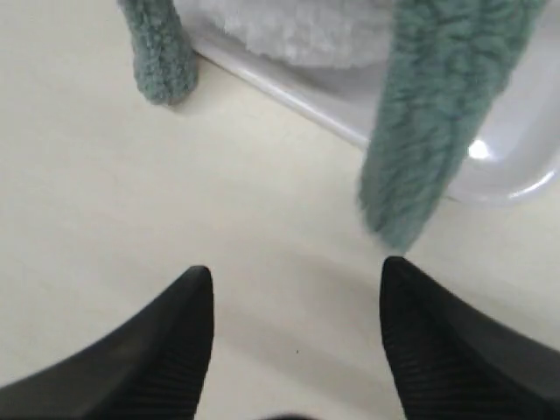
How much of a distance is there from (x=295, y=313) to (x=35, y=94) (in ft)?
0.681

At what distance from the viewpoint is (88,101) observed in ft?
0.853

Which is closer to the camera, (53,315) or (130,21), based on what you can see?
(130,21)

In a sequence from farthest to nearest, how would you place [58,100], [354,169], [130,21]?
[58,100]
[354,169]
[130,21]

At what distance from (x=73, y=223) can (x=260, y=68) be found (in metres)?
0.146

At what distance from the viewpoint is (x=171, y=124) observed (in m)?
0.245

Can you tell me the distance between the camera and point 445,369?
76 mm

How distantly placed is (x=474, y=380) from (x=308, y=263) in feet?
0.524

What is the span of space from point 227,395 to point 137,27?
19.2 centimetres

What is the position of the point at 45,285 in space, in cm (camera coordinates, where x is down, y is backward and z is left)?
(5.8, -27.0, 14.5)

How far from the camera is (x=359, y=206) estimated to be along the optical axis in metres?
0.216

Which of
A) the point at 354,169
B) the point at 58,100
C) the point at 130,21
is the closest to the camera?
the point at 130,21

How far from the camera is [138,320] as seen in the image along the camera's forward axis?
0.087 meters

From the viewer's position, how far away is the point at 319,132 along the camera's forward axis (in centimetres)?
22.1

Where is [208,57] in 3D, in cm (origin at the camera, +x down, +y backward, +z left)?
(-7.4, -23.7, 3.9)

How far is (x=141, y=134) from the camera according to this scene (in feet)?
0.821

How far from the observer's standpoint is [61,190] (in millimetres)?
265

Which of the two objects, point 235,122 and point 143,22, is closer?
point 143,22

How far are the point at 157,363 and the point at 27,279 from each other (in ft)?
0.798

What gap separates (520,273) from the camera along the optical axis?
196 millimetres

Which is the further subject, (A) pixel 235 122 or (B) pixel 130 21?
(A) pixel 235 122

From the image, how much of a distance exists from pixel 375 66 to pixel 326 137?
0.042 metres

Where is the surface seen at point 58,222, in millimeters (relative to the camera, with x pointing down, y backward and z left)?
(18, -266, 135)
